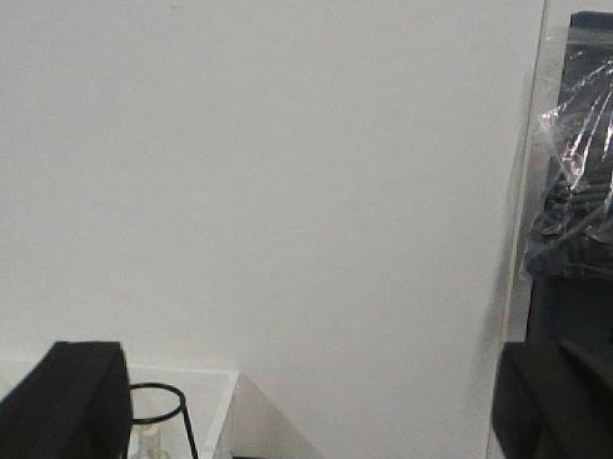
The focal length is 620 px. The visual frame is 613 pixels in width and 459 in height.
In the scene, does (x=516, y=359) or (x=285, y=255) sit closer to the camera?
(x=516, y=359)

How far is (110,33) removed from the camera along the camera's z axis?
680 millimetres

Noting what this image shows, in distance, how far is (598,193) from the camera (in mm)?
620

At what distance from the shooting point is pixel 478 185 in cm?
70.7

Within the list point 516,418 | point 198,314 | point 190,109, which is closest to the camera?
point 516,418

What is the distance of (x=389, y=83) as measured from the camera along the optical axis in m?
0.687

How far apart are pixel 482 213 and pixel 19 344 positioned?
576 millimetres

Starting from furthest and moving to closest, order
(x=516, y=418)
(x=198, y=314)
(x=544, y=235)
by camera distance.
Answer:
(x=198, y=314) > (x=544, y=235) > (x=516, y=418)

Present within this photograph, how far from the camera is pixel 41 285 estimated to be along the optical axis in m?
0.743

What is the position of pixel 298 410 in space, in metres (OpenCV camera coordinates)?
(-0.010, 0.225, 0.767)

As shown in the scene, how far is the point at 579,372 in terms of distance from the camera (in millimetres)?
100

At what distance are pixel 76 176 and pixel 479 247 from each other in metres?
0.473

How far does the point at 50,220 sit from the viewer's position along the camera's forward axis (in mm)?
726

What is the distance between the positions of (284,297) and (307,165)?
0.160 metres

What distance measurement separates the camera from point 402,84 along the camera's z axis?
27.04 inches

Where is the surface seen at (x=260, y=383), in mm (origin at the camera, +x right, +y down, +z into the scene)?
(-56, 189, 762)

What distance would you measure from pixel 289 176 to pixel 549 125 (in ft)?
0.937

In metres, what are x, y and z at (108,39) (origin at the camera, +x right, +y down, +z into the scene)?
(-0.219, -0.210, 0.682)

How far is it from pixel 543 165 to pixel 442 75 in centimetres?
14.8

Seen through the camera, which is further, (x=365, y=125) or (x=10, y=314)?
(x=10, y=314)

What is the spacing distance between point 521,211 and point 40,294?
1.875ft

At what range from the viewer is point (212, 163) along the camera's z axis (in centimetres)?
70.8

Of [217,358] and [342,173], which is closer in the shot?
[342,173]
